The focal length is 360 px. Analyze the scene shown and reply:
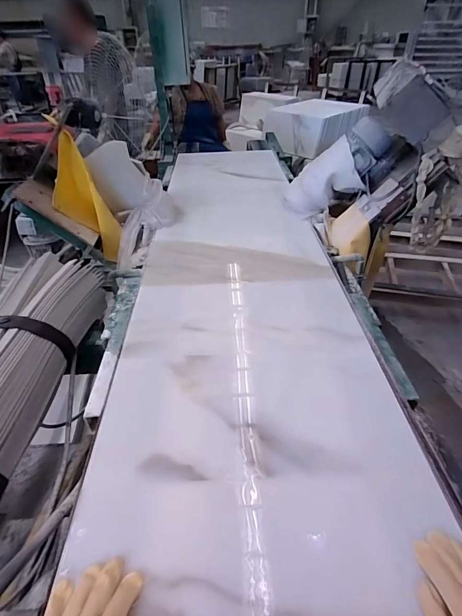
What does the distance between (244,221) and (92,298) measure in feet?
2.116

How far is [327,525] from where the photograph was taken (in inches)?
21.83

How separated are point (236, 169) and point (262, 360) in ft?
4.459

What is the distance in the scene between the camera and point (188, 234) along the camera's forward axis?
1344mm

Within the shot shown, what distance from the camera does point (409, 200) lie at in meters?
1.168

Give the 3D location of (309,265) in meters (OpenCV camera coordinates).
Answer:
(0.239, -0.129, 1.088)

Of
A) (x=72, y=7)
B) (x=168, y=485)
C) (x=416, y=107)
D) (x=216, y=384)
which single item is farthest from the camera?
(x=72, y=7)

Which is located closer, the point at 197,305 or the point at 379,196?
the point at 197,305

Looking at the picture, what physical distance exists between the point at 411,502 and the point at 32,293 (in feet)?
3.393

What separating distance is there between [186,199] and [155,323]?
0.790 metres

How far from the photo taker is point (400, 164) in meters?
1.302

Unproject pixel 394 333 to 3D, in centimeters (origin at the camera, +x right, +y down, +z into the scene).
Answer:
(93.0, 14.3, 202.8)

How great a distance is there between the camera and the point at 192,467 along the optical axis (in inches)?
24.21

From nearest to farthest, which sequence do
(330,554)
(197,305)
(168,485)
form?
(330,554) → (168,485) → (197,305)

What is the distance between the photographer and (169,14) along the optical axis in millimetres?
1737

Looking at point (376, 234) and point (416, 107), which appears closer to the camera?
point (416, 107)

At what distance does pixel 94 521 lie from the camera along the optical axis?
1.814ft

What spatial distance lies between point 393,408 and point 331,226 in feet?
2.715

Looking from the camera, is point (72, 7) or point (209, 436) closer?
point (209, 436)

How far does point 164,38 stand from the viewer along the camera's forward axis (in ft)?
5.885

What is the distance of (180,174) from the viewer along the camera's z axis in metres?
1.842

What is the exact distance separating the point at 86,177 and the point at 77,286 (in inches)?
16.02

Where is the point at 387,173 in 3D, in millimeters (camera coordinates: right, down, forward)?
(581, -498, 1326)
